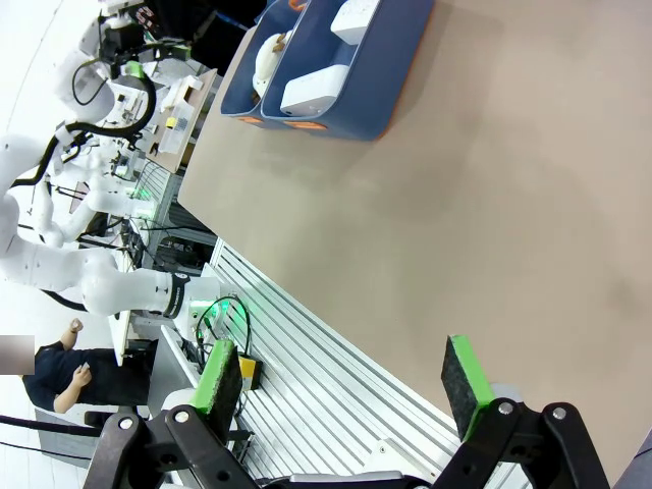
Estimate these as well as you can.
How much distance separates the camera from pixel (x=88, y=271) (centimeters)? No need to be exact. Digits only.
81
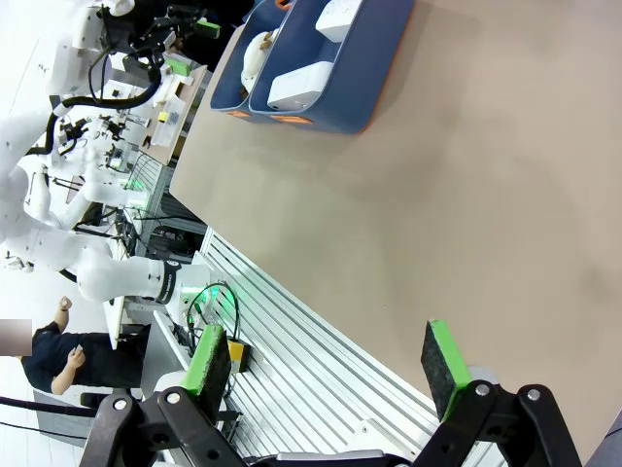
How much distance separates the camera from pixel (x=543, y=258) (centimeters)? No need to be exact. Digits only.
26
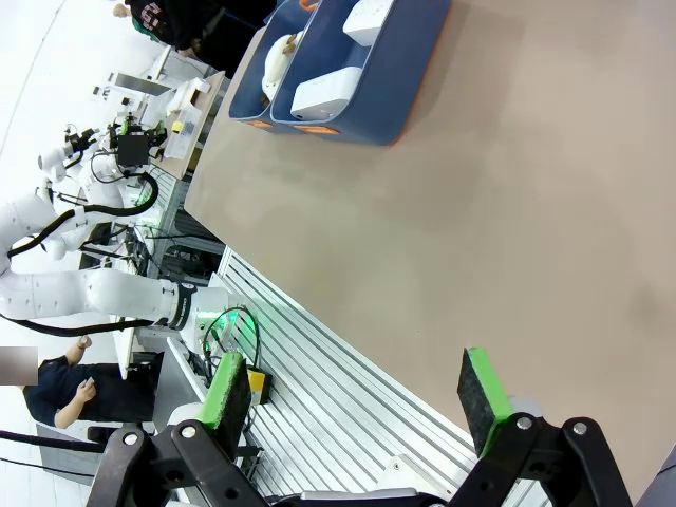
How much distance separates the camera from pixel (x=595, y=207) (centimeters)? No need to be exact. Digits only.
27
